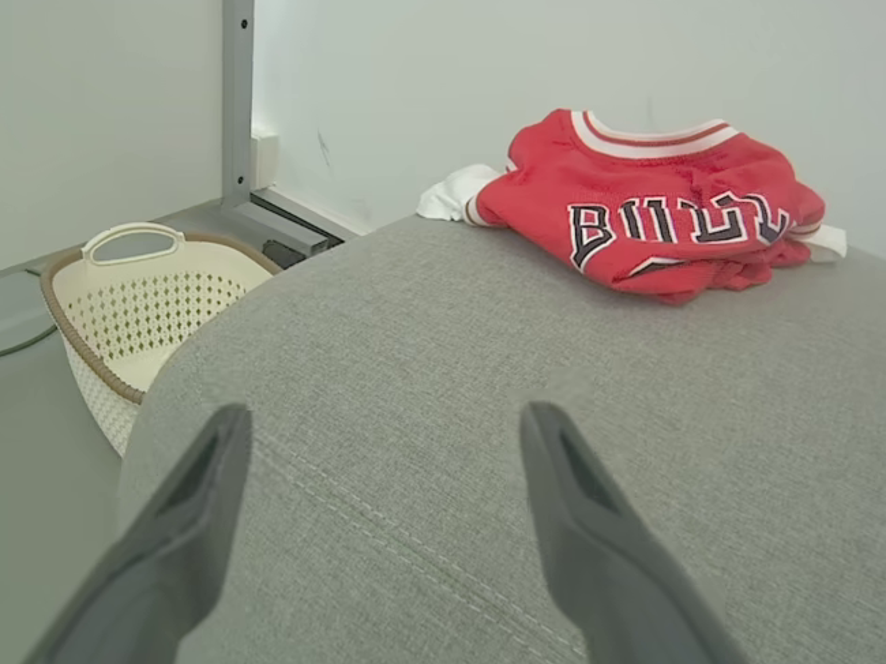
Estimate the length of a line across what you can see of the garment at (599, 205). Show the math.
Physical size ≈ 25.3 cm
Endpoints: (425, 193), (822, 221)
Size in the image = √((822 − 425)² + (221 − 193)²) = 398 px
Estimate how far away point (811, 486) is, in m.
0.271
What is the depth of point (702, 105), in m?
0.695
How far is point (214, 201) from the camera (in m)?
1.031
